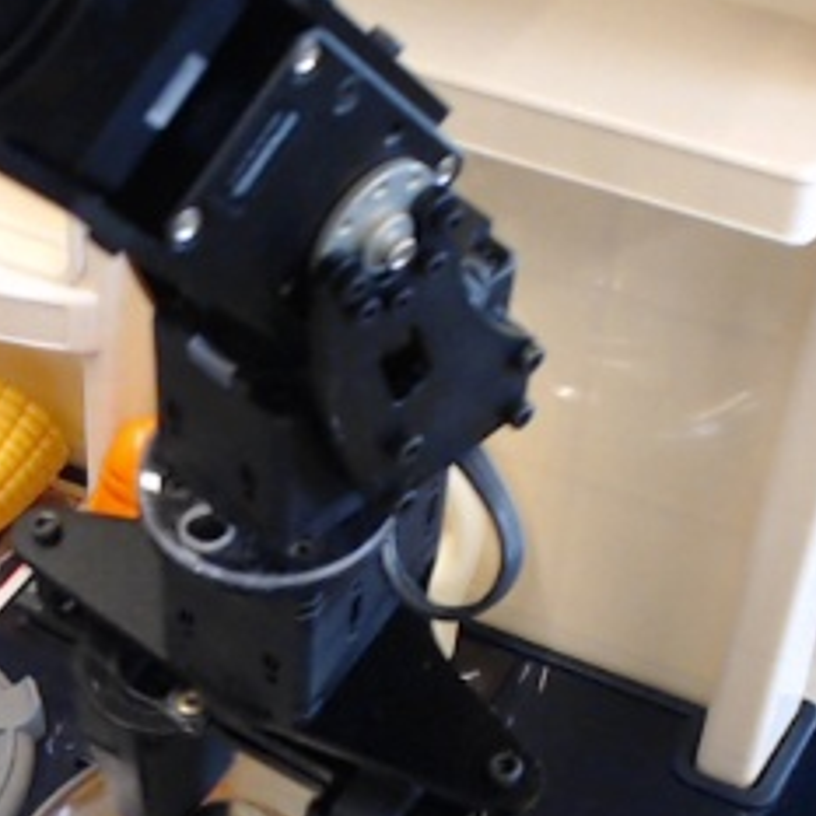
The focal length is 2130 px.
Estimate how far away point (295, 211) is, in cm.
24.9
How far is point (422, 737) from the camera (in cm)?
34.7
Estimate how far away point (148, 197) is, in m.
0.24
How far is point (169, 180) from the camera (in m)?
0.24
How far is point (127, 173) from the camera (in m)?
0.23
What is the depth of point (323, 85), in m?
0.24
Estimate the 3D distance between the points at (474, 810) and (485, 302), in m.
0.09
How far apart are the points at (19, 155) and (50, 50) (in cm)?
3.1
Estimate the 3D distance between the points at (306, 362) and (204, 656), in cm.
7.4
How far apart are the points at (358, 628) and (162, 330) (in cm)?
7.5
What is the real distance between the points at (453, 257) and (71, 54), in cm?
8.8
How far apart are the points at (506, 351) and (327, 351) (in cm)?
4.3
